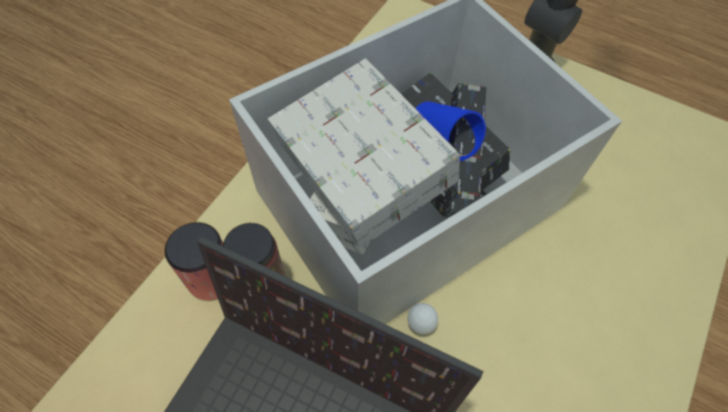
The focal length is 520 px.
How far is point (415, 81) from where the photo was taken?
86.5cm

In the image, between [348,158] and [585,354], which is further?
[585,354]

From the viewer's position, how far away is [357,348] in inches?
23.39

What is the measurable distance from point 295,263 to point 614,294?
0.48 m

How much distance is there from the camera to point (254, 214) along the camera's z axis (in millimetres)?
835

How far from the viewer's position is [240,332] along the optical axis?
0.72 m

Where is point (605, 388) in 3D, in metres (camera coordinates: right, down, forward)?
(0.328, 0.247, 0.708)

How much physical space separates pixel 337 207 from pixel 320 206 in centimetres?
9.5

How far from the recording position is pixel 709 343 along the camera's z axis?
1.52m

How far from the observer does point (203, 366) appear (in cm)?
70.1

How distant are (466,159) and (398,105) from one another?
0.13 m

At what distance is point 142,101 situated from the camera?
6.364ft

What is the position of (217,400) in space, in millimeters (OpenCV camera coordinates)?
(-190, 253, 679)

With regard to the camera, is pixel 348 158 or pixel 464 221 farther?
pixel 348 158

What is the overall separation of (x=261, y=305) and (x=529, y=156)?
487mm

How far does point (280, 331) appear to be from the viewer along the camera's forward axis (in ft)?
2.21

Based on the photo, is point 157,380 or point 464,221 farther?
point 157,380

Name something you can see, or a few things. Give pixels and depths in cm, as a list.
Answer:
- ball (422, 318): 71.0 cm
- can (191, 257): 67.4 cm
- box (366, 151): 63.5 cm
